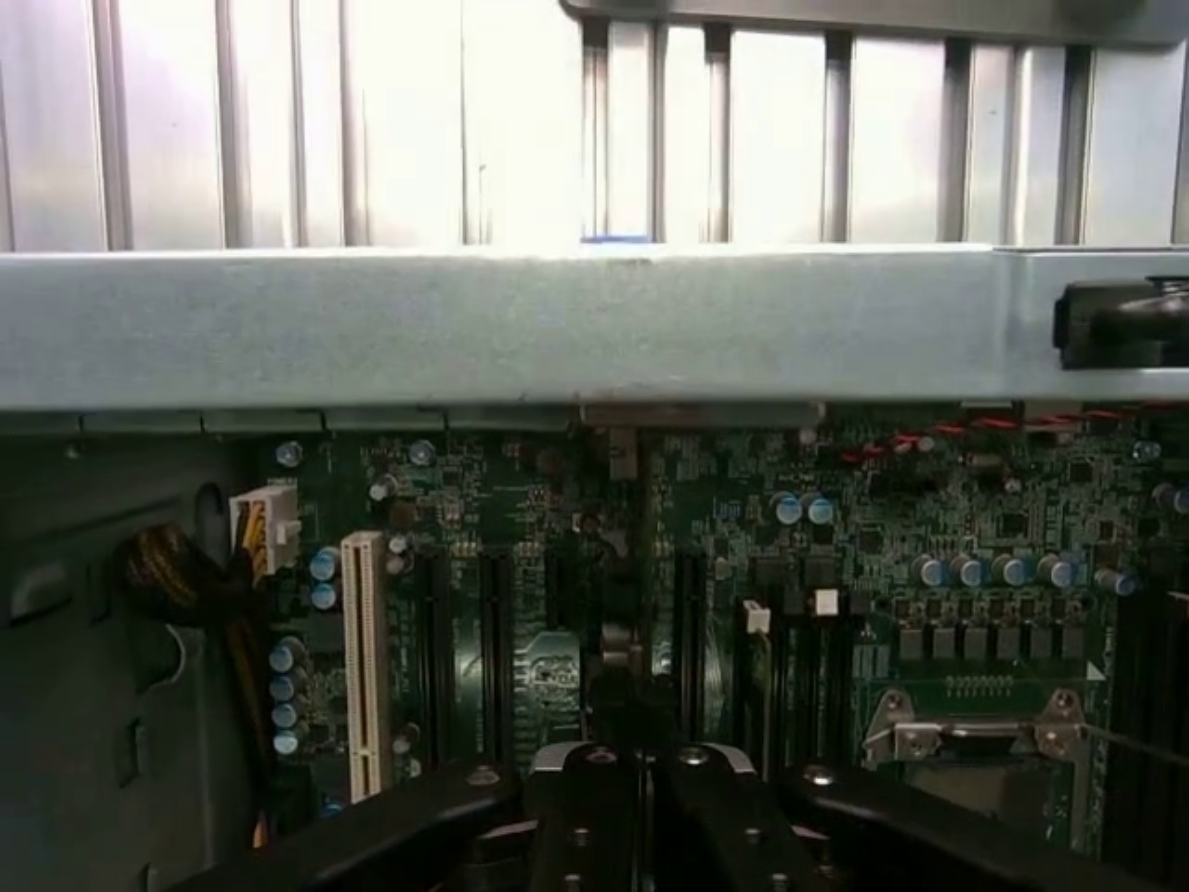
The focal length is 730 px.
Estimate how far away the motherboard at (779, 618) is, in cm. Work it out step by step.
Real size ≈ 27.0 cm
Opposite edges: (274, 601), (1113, 630)
Size in pixels = √((1113 - 274)² + (630 - 601)²) = 840 px
Distance = focal length × real size / size in pixels = 730 × 27.0 / 840 = 23.5 cm
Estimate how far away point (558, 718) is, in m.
0.236
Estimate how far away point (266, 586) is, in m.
0.231
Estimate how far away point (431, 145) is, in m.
0.236
